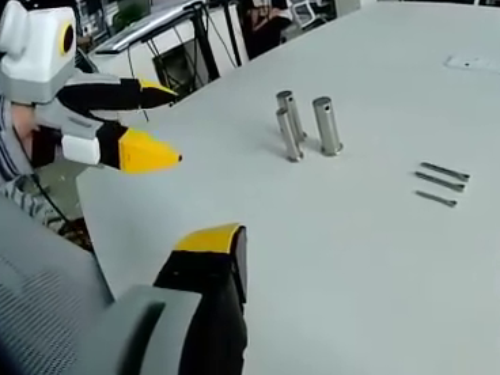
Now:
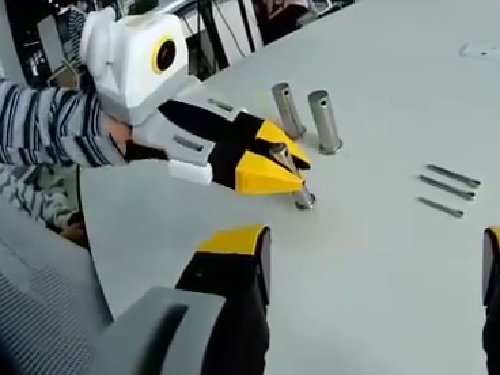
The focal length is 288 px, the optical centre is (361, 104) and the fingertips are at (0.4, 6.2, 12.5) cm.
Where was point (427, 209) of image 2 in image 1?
[423, 201]
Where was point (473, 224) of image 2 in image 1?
[465, 216]
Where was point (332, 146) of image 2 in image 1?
[333, 148]
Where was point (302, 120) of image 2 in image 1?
[303, 125]
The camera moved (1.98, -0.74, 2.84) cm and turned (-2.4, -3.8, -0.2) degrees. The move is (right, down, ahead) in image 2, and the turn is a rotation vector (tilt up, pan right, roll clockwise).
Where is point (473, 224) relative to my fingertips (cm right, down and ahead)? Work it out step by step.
Match in image 1: (465, 216)
Lens distortion: too large to triangulate
Depth by eye: about 19.3 cm
Right of the camera: about 8.5 cm
Down from the camera: about 9.1 cm
From the fingertips = (right, down, depth) - fingertips = (8.5, 9.1, 19.3) - (0.4, 6.2, 12.5) = (8.1, 2.9, 6.8) cm
Between the fingers? no
